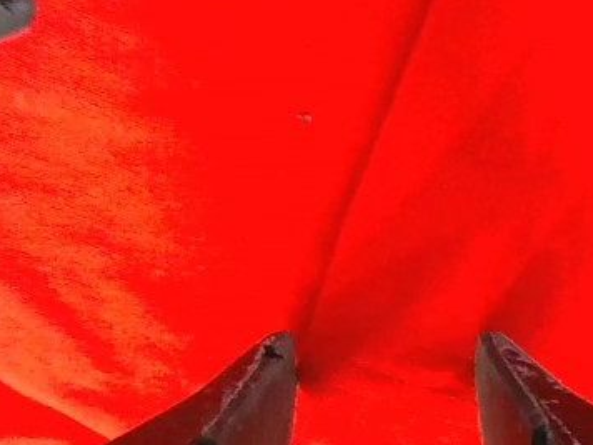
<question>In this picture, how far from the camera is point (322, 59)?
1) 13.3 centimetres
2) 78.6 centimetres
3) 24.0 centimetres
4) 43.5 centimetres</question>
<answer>1) 13.3 centimetres</answer>
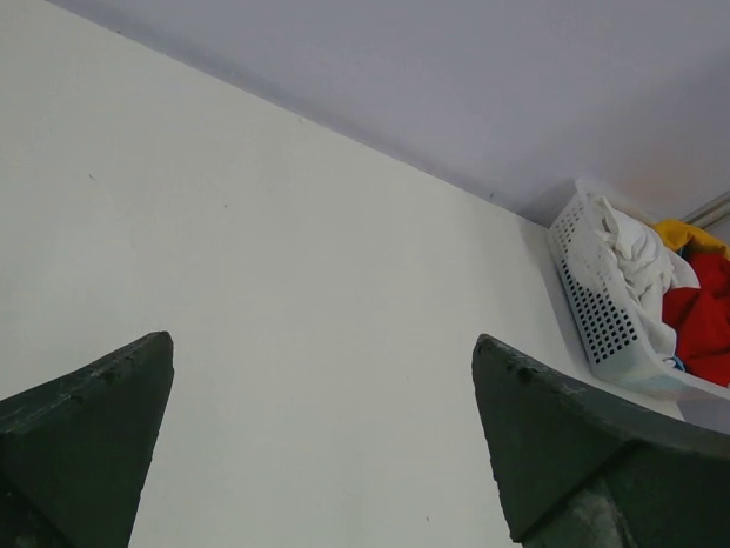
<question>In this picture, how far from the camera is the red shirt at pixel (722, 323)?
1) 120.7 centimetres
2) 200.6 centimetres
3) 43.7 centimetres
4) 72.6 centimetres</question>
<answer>4) 72.6 centimetres</answer>
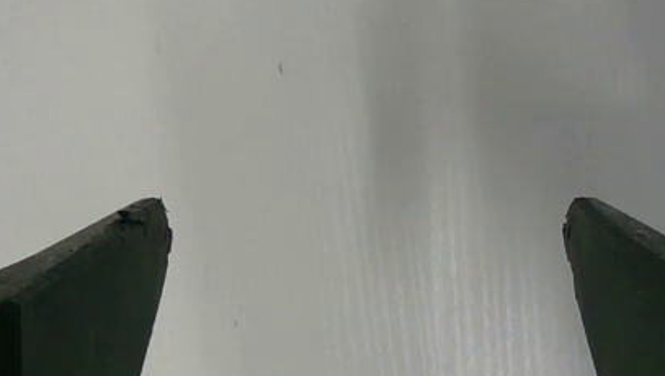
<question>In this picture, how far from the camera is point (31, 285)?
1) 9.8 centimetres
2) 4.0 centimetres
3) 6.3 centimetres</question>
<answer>1) 9.8 centimetres</answer>
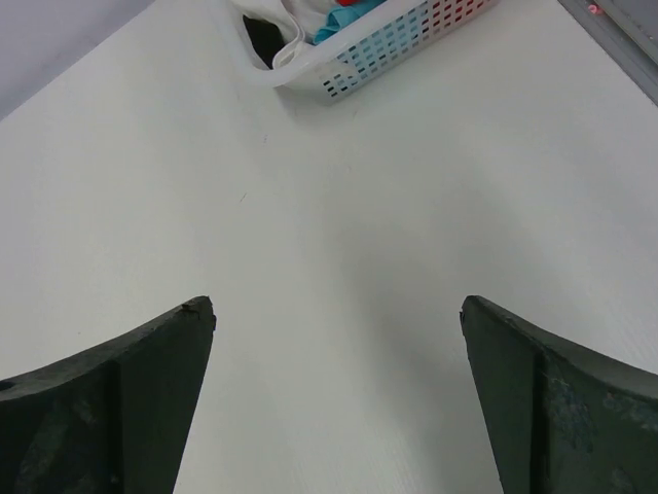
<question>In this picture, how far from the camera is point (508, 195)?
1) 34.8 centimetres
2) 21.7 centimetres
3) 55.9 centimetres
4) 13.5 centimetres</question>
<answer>1) 34.8 centimetres</answer>
